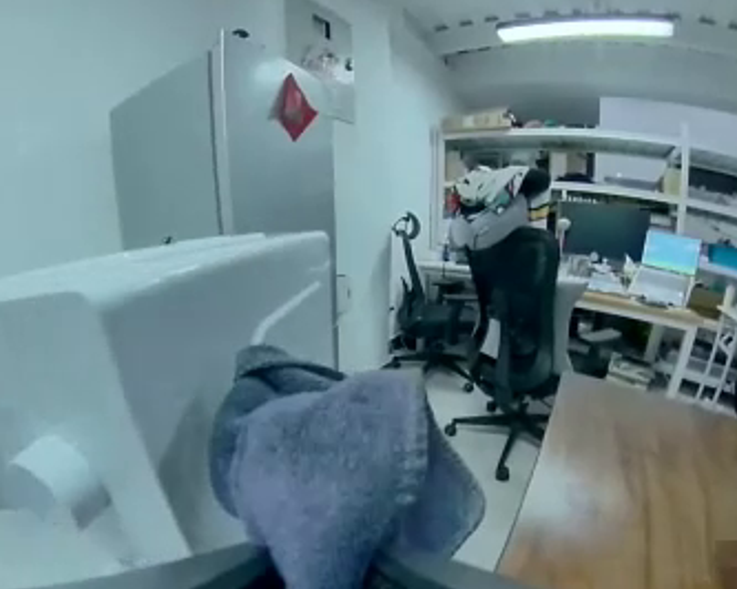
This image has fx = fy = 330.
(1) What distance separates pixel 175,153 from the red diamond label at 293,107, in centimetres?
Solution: Around 34.2 centimetres, point to point.
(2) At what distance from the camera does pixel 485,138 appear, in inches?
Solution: I'd say 112.6 inches.
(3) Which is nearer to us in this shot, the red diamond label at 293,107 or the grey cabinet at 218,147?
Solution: The grey cabinet is closer.
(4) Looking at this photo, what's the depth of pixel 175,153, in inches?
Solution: It's roughly 31.8 inches from the lens.
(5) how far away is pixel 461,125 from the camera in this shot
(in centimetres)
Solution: Pixel 461,125 sits about 285.8 centimetres away.
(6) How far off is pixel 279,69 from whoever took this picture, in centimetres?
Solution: Looks like 87.0 centimetres.
